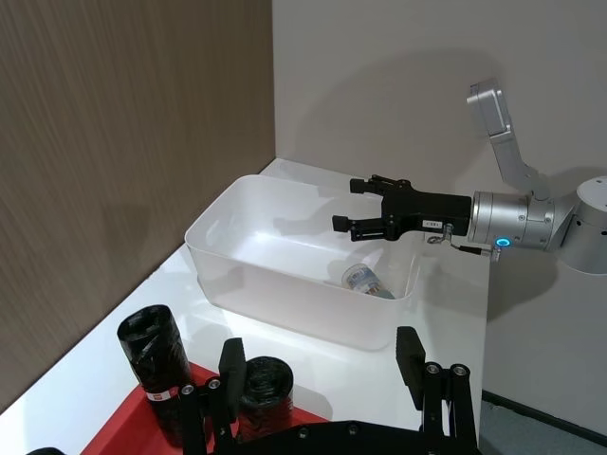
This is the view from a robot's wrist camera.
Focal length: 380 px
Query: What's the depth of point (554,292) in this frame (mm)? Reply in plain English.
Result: Maybe 809 millimetres.
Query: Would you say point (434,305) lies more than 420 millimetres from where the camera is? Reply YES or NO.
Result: YES
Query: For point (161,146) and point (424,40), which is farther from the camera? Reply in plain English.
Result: Point (424,40) is the farther one.
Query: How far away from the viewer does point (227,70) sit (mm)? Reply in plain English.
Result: That's 637 millimetres.
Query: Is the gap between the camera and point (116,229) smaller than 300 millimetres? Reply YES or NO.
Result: NO
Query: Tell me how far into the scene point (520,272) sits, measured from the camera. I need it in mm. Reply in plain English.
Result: I'd estimate 816 millimetres.
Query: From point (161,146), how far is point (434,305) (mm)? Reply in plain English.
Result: That's roughly 466 millimetres.
